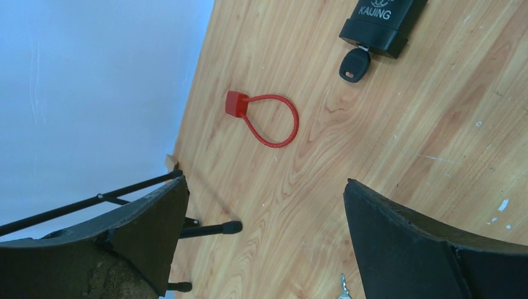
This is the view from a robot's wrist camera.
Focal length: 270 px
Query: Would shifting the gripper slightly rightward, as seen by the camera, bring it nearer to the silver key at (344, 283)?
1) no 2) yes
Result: 2) yes
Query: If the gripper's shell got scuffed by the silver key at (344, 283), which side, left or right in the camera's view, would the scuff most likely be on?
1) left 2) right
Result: 2) right
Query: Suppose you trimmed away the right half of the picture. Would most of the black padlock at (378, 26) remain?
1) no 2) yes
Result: 1) no
